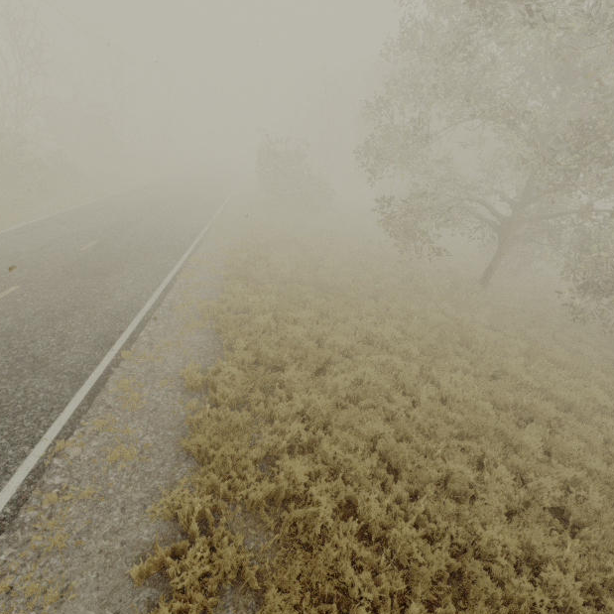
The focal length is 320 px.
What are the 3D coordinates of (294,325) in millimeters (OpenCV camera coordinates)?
(-414, 608, 10268)

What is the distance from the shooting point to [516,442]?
6780mm

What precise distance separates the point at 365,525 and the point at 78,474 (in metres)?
4.74

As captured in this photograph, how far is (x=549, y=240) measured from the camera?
17569 mm

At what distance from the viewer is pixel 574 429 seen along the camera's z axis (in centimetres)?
781

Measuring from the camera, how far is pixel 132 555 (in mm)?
4281

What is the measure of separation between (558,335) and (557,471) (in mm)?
8062

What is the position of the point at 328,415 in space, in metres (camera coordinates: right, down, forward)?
(0.48, 2.36, 6.91)

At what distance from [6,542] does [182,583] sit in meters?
2.53

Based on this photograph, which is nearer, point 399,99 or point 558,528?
point 558,528

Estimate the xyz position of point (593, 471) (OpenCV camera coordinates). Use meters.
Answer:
(6.26, 3.59, 6.84)

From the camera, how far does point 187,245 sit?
1520 centimetres

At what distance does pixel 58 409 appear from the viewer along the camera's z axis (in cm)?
596

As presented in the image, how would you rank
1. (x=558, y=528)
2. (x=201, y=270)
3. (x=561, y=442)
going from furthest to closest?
(x=201, y=270) → (x=561, y=442) → (x=558, y=528)

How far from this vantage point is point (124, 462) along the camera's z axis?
542cm

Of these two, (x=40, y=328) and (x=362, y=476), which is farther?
(x=40, y=328)

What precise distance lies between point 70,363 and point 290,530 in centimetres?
580

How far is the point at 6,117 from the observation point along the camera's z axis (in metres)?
20.5

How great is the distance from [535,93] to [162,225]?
1837cm

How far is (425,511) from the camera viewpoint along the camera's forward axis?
17.9 feet

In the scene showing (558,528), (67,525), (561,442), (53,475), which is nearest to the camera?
(67,525)

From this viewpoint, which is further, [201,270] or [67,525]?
[201,270]
